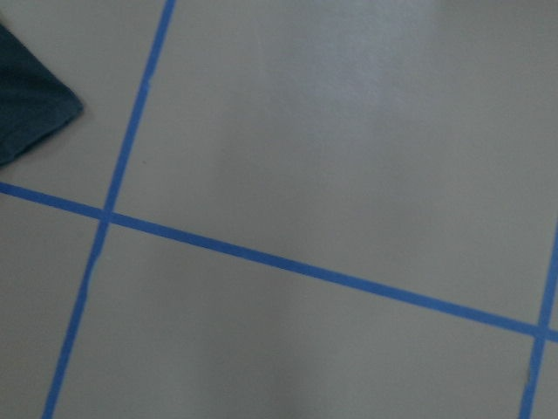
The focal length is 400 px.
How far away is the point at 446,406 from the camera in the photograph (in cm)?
35.1

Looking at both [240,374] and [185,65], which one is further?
[185,65]

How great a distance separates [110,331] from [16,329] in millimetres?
87

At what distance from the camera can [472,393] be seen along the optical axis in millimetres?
352

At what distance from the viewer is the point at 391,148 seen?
371mm

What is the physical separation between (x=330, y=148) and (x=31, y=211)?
0.285 metres

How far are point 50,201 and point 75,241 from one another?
0.151 feet

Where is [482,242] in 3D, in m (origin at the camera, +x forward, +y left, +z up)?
(0.361, -0.181, -0.030)

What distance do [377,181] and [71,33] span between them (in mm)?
330

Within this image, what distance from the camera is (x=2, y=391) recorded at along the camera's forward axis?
0.361 meters

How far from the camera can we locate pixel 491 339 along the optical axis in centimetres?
35.5

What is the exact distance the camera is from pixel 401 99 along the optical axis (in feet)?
1.229

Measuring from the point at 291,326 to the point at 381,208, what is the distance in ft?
0.438

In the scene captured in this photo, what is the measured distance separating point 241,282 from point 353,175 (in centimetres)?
14.1

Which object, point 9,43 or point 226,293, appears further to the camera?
point 9,43

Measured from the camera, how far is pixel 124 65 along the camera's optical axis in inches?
15.33

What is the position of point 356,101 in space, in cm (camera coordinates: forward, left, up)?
(37.6, -7.1, 9.9)

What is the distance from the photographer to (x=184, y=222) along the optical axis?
371 mm

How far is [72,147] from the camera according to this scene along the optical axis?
0.384 m

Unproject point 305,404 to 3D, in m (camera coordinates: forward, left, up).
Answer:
(0.355, -0.022, -0.173)
